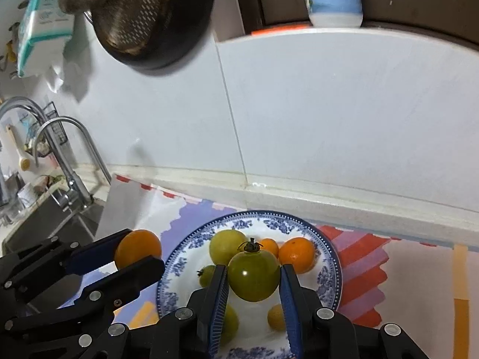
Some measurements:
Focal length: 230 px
I'm trying to tell which is farther from the camera, the plate or the tap.
=> tap
Edge to edge, how wide is the green tomato, in cm? No need to be exact. Number only.
=> 3
How far is the orange from where the picture was taken, in cm? No need to be exact. Number only.
=> 24
Report the depth value at the yellow-green fruit. Answer in cm. No need to be exact. Number only.
=> 25
